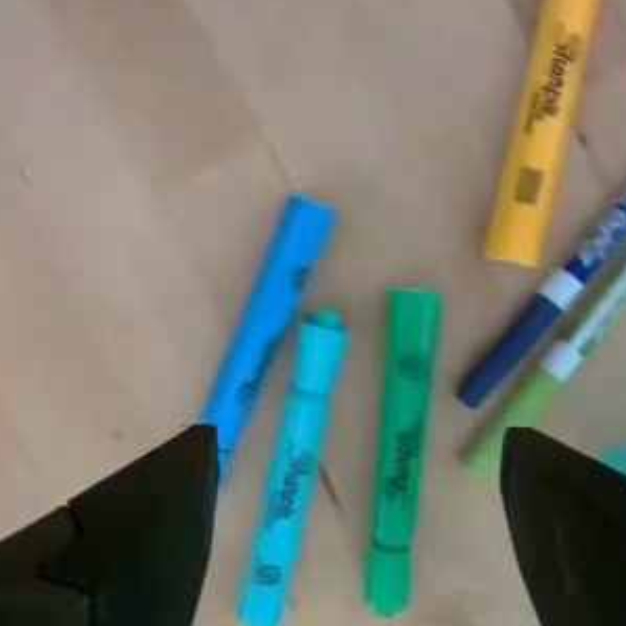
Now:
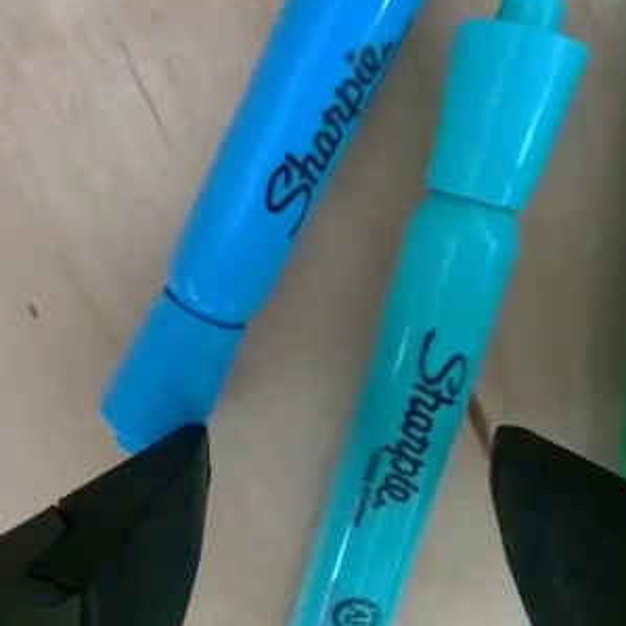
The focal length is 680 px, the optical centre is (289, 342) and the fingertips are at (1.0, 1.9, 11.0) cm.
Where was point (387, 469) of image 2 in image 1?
[278, 503]
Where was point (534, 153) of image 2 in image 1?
[333, 373]
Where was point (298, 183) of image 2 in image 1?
[248, 391]
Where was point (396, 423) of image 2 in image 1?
[281, 482]
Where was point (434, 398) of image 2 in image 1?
[296, 471]
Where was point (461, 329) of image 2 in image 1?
[306, 441]
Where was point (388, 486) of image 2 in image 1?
[279, 511]
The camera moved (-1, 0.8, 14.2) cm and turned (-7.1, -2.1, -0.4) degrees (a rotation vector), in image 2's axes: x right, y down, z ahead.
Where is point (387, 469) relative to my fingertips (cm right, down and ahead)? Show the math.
Same point in image 1: (278, 503)
Lens distortion: small
With the camera's turn undone = (278, 503) rotated by (7.1, 2.1, 0.4) degrees = (302, 416)
Parallax in x = 302 - 387 = -85 px
Pixels from centre = 302 - 289 = 13 px
Depth = (focal length * move right - pixels from centre * move ahead) / parallax = (680 * (-1) - 13 * 14.2) / (-85) = (-680 - 184.6) / (-85) = -864.6 / (-85) = 10.2 cm
Right of the camera = (x - centre x) * depth / focal length = (387 - 289) * 10.2 / 680 = 1.5 cm
Down from the camera = (y - centre y) * depth / focal length = (469 - 342) * 10.2 / 680 = 1.9 cm
Offset = (right, down, depth) - fingertips = (1.5, 1.9, 10.2) - (1.0, 1.9, 11.0) = (0.5, 0.0, -0.8) cm
Would closing now pinch that exact spot? yes
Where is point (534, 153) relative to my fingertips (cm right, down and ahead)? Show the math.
Same point in image 1: (333, 373)
Lens distortion: small
With the camera's turn undone = (333, 373) rotated by (7.1, 2.1, 0.4) degrees = (358, 289)
Parallax in x = 358 - 534 = -176 px
Pixels from centre = 358 - 289 = 69 px
Depth = (focal length * move right - pixels from centre * move ahead) / parallax = (680 * (-1) - 69 * 14.2) / (-176) = (-680 - 979.8) / (-176) = -1659.8 / (-176) = 9.4 cm
Right of the camera = (x - centre x) * depth / focal length = (534 - 289) * 9.4 / 680 = 3.4 cm
Down from the camera = (y - centre y) * depth / focal length = (153 - 342) * 9.4 / 680 = -2.6 cm
Offset = (right, down, depth) - fingertips = (3.4, -2.6, 9.4) - (1.0, 1.9, 11.0) = (2.4, -4.5, -1.6) cm
Would closing now pinch that exact spot? no
